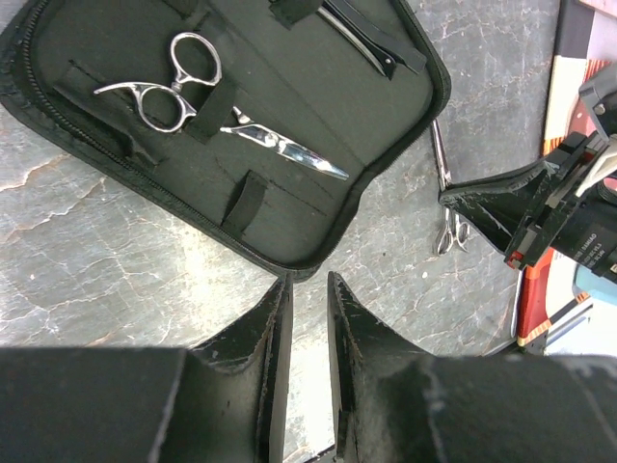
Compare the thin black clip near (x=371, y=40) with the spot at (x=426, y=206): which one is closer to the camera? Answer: the thin black clip near (x=371, y=40)
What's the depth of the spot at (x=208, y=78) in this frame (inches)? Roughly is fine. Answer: 8 inches
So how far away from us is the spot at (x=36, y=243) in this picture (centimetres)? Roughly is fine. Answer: 19 centimetres
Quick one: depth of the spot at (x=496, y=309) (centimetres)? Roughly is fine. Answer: 50 centimetres
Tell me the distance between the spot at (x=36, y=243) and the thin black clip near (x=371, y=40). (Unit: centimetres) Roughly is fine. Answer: 23 centimetres
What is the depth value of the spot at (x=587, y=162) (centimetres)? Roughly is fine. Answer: 25 centimetres
